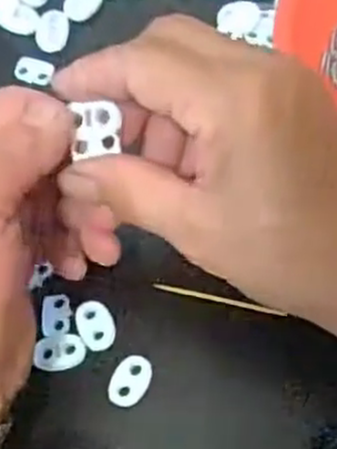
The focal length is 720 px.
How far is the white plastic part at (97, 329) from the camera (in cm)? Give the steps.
Endpoints: (95, 301), (95, 352)
True size ≈ 2.3 cm
Size in the image = 352 - 301 = 51 px
Distance = focal length × true size / size in the image = 720 × 2.3 / 51 = 32.5 cm
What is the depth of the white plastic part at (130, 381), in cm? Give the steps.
Endpoints: (130, 355), (130, 408)
True size ≈ 2.3 cm
Size in the image = 408 - 355 = 53 px
Distance = focal length × true size / size in the image = 720 × 2.3 / 53 = 31.2 cm
